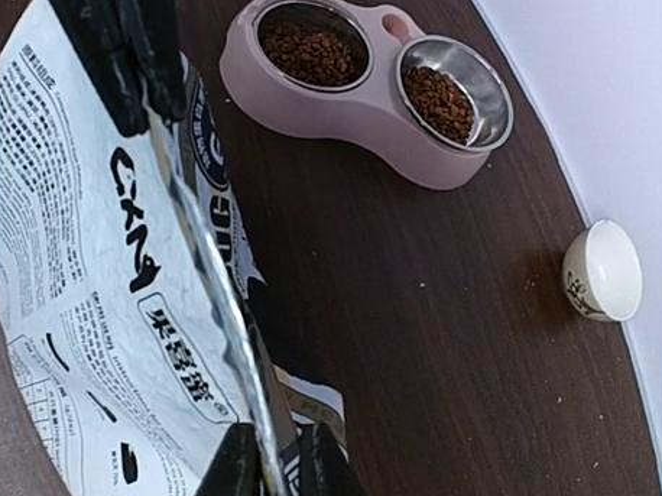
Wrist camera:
| fingertips to the pink plastic double-bowl feeder along approach axis | 36.8 centimeters |
| lateral correction for the pink plastic double-bowl feeder | right |
